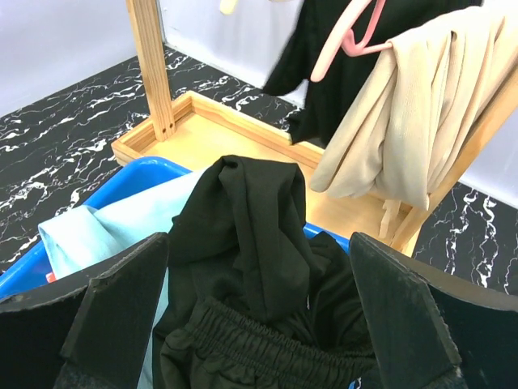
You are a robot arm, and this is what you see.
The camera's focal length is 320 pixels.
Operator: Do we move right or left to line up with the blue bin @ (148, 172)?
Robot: left
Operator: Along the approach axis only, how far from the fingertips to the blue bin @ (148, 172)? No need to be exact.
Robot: about 0.27 m
